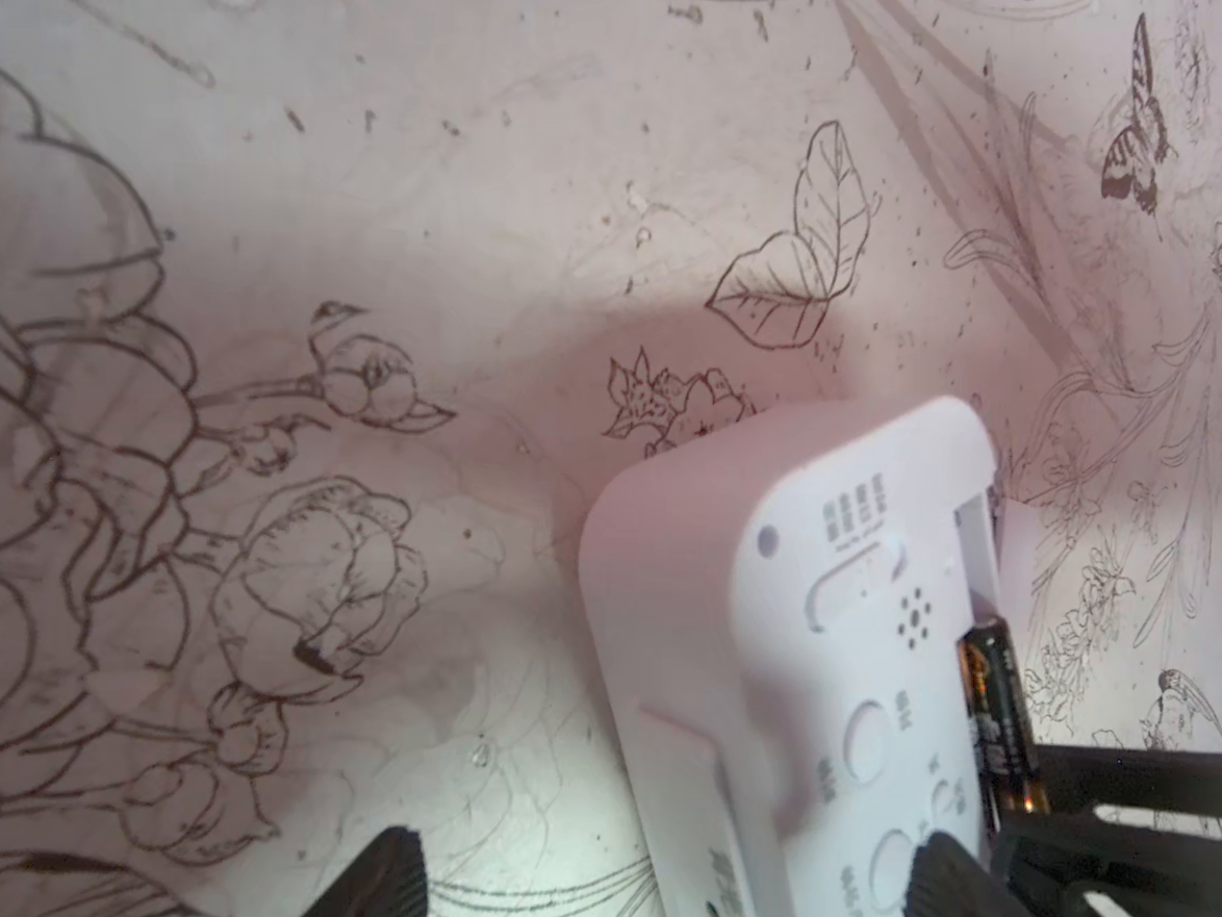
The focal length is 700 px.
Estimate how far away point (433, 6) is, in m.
0.117
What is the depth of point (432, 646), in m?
0.118
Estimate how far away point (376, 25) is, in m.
0.111
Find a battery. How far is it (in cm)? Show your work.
Pixel: (1000, 731)
Endpoints: (982, 622), (1015, 813)
Apparent size = √((1015 − 982)² + (813 − 622)²) = 194 px
Physical size ≈ 3.6 cm
Depth = focal length × physical size / apparent size = 700 × 3.6 / 194 = 13.0 cm
